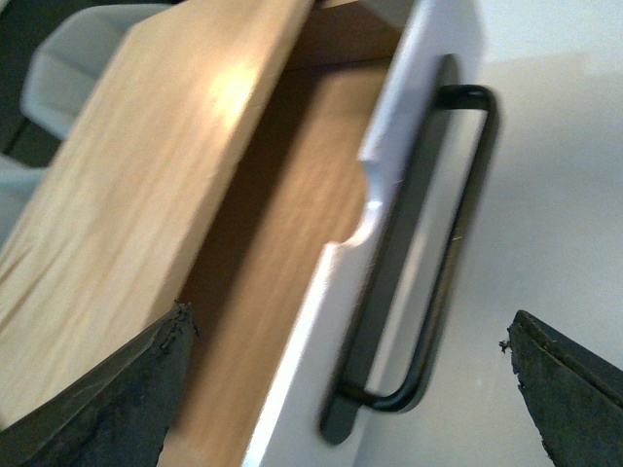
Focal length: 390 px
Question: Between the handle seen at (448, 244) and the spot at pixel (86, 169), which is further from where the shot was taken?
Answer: The spot at pixel (86, 169)

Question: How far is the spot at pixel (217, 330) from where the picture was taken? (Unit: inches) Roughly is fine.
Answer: Around 10 in

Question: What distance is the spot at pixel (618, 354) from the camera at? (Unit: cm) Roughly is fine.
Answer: Around 26 cm

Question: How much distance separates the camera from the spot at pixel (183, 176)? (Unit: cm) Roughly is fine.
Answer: Around 23 cm

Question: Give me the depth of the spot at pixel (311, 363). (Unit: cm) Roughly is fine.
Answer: Around 15 cm

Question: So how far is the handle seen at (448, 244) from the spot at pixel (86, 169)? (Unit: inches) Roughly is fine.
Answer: Around 12 in

